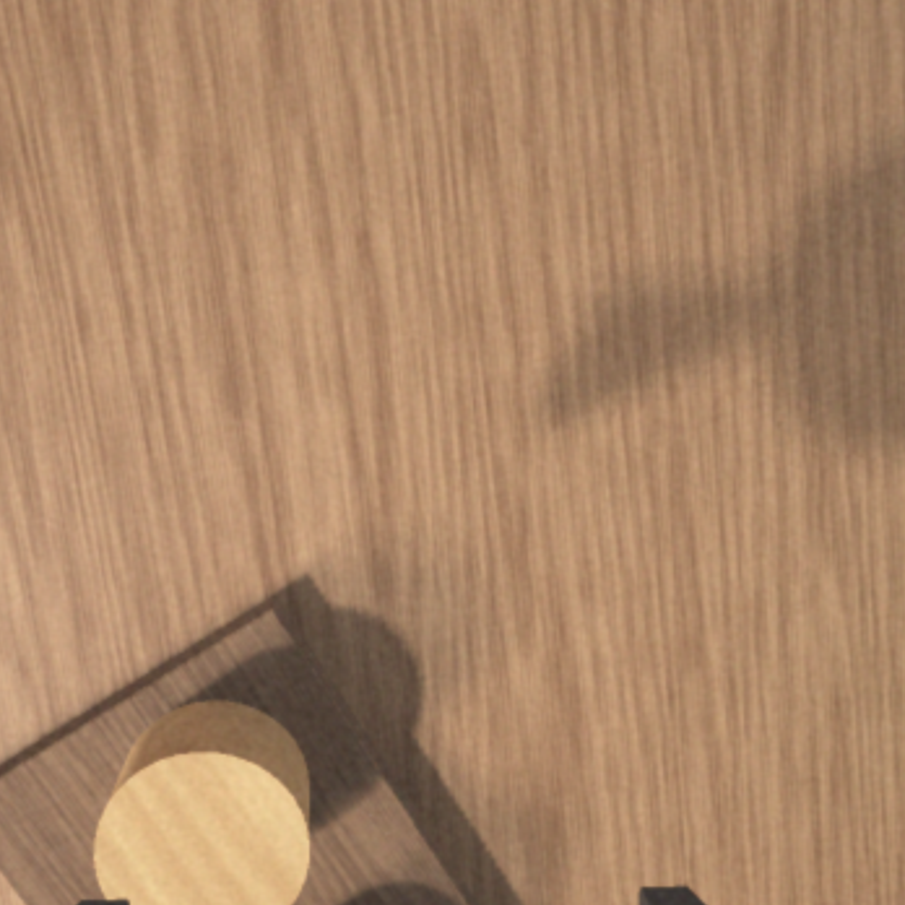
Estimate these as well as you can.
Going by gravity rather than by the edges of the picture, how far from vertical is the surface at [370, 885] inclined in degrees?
90°.
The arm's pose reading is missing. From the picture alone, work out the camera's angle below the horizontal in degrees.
80°.
